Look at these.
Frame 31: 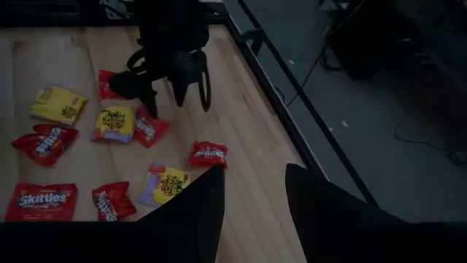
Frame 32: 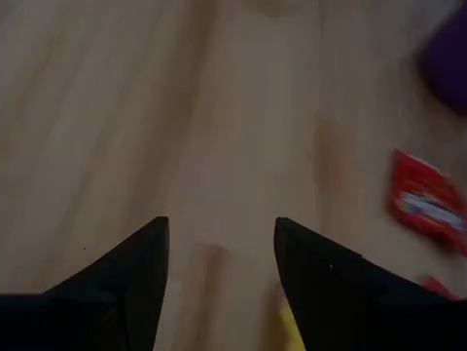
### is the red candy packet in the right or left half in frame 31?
left

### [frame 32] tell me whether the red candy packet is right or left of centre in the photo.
right

